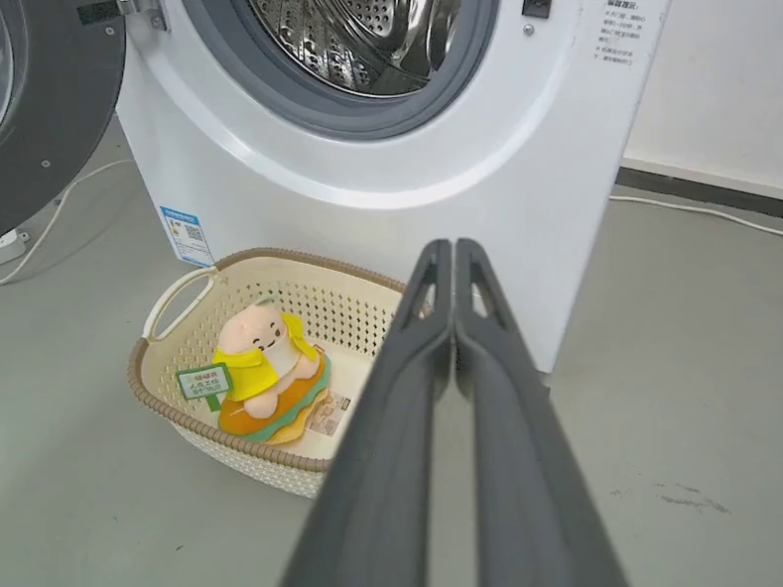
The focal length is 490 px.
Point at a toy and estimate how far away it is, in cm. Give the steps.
Location: (278, 367)
Edge pixels: (217, 344), (315, 405)
Span in pixels = sqrt((315 - 217)^2 + (405 - 344)^2) = 115 px
Physical span: about 13.7 cm
Distance = focal length * physical span / span in pixels = 490 * 13.7 / 115 = 58.4 cm
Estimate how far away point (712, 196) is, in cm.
98.7
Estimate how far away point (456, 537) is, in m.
0.515
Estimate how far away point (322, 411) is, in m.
0.608
